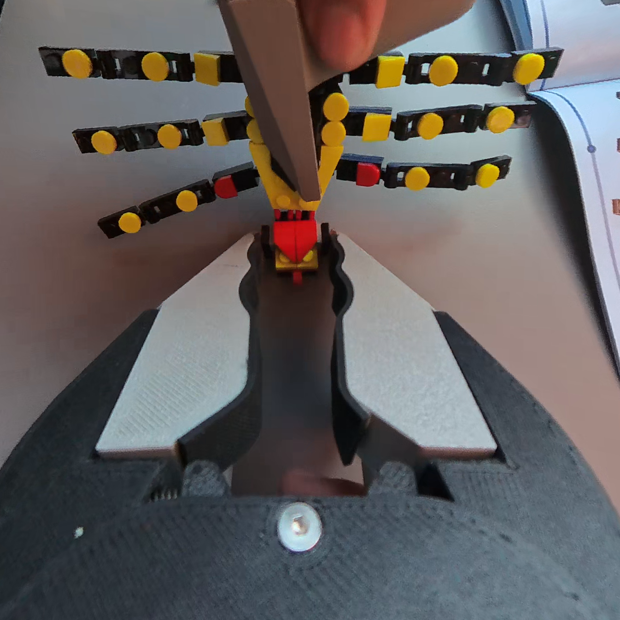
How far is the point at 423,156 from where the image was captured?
0.519ft

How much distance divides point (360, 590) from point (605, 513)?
4.0cm

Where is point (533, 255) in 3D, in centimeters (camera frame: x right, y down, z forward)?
(9.0, -2.3, 15.1)

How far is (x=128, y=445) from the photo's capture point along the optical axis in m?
0.07

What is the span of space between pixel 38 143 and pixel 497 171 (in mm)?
200

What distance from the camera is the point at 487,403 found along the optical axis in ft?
0.25

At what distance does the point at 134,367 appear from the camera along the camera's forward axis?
79 mm

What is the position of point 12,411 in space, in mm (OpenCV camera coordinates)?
(-117, 39, 148)

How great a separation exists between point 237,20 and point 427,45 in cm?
13.8

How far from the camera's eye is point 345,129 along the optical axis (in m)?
0.12

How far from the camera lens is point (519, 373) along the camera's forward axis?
0.474 ft

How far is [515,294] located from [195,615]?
145mm

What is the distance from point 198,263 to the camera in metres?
0.15

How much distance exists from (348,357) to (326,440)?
7.0 centimetres

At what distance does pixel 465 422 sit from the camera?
72 millimetres

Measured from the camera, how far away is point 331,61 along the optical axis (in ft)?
0.27

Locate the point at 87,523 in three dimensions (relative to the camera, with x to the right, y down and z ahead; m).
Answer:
(-0.032, 0.030, 0.056)
